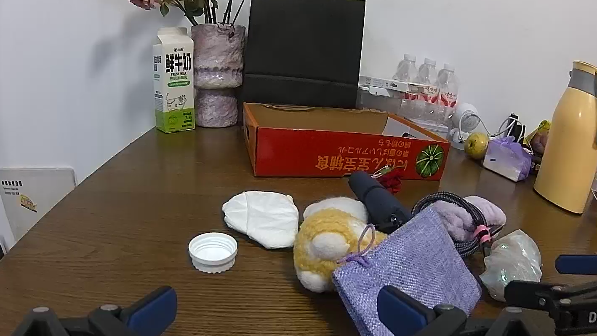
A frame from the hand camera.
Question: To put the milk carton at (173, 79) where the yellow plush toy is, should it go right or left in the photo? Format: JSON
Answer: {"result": "right"}

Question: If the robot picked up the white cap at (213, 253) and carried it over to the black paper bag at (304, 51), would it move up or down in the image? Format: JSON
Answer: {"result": "up"}

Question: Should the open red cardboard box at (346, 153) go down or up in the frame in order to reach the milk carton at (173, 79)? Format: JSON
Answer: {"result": "up"}

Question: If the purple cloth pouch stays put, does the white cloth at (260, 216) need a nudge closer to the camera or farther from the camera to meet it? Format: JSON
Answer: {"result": "closer"}

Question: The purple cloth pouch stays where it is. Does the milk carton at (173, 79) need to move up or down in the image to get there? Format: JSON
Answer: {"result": "down"}

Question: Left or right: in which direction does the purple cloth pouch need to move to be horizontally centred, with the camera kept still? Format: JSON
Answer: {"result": "left"}

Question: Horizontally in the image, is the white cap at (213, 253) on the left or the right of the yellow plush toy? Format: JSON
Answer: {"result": "left"}

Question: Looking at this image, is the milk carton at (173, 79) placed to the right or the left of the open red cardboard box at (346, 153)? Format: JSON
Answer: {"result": "left"}

